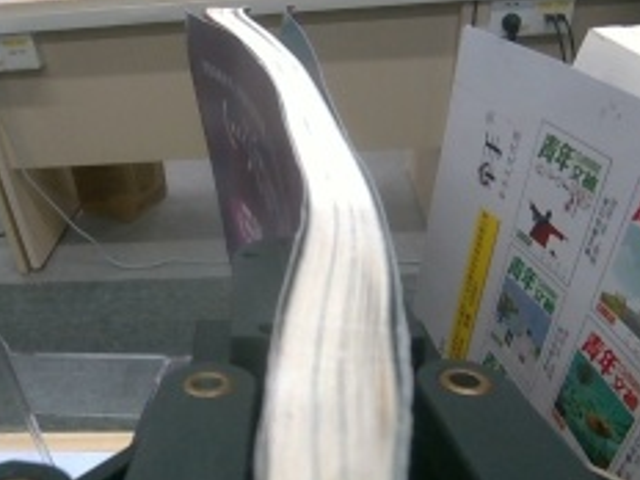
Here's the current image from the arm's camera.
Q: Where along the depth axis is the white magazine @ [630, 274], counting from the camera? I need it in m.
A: The depth is 0.134 m.
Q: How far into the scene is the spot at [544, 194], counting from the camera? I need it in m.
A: 0.158 m or so.
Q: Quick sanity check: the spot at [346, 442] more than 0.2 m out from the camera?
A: no
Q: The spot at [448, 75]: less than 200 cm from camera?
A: yes
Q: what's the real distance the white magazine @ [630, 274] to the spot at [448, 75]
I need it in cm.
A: The distance is about 134.0 cm.
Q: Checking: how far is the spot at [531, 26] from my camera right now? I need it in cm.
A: Around 133.5 cm.
